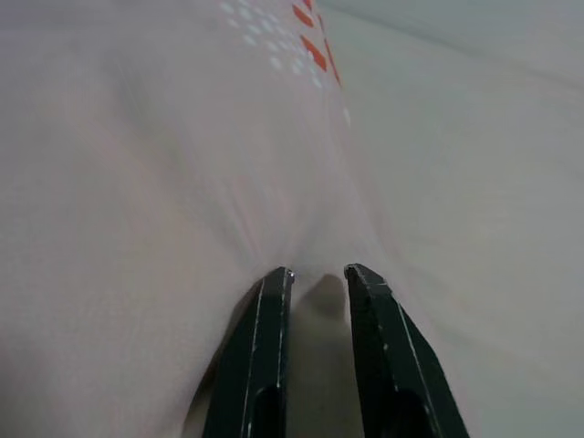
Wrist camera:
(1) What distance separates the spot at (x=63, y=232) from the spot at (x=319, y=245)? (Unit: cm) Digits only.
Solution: 7.5
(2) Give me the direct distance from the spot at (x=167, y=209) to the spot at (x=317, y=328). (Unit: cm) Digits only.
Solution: 5.6
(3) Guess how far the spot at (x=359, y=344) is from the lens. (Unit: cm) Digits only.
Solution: 8.8
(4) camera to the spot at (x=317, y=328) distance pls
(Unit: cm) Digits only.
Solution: 11.2
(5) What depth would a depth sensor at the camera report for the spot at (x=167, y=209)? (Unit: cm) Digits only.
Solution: 9.5
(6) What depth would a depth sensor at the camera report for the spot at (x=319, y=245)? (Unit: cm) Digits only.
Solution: 12.7
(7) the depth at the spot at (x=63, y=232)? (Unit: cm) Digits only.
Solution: 8.0
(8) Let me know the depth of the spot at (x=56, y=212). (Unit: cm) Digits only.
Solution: 8.2
